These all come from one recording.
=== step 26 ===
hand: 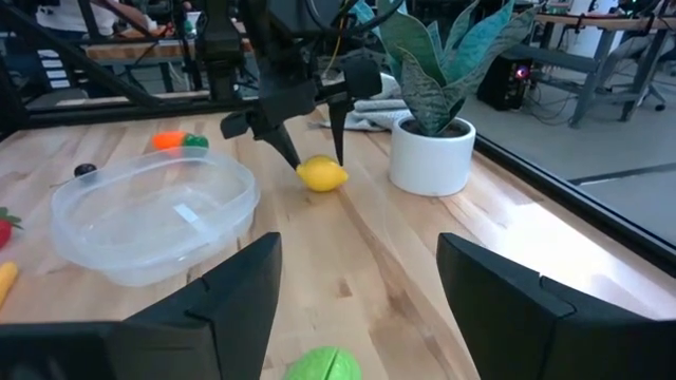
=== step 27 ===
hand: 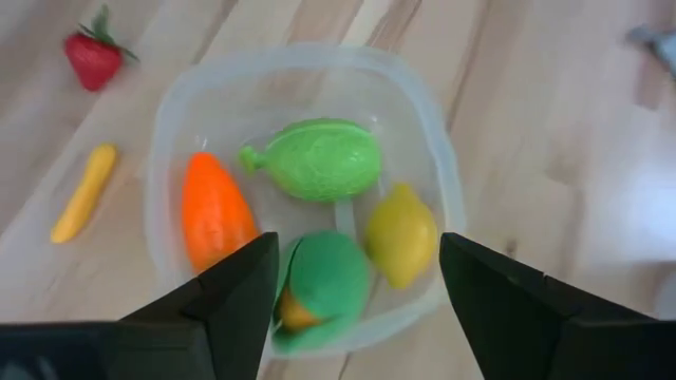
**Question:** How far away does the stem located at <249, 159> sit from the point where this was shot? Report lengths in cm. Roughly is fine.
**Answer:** 20cm.

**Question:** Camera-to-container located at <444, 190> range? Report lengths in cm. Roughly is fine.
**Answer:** Around 20cm.

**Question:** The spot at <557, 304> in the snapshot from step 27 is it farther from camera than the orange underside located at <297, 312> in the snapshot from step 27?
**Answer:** No

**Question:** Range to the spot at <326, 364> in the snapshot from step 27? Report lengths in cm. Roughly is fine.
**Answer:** I'd estimate 21cm.

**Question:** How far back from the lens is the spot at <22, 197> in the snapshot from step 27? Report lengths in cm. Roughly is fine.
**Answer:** 21cm or so.

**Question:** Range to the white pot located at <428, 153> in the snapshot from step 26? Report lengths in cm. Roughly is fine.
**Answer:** I'd estimate 39cm.

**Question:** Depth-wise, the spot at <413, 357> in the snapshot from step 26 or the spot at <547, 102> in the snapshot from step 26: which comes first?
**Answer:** That would be the spot at <413, 357> in the snapshot from step 26.

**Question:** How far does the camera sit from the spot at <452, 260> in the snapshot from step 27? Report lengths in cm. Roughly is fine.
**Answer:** Maybe 10cm.

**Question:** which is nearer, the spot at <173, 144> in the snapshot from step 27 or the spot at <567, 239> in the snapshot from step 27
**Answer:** The spot at <173, 144> in the snapshot from step 27.

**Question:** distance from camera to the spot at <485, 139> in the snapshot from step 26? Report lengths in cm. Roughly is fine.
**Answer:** 53cm from the camera.

